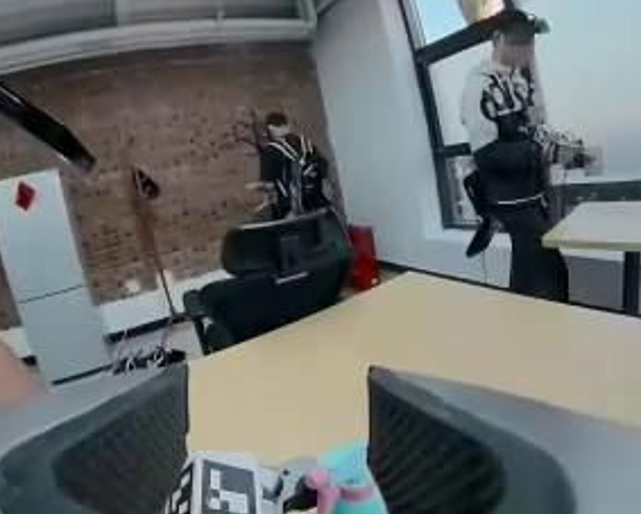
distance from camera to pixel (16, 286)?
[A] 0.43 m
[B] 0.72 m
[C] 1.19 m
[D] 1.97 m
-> [D]
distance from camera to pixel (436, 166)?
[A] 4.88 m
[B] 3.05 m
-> [B]
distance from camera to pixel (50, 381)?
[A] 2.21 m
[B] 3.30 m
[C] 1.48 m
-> [A]
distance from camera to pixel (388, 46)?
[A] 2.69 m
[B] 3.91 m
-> [A]
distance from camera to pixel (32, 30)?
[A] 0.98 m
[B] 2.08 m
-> [B]
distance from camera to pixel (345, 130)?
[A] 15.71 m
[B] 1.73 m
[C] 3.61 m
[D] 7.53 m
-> [C]
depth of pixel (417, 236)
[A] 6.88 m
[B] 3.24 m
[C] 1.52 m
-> [B]
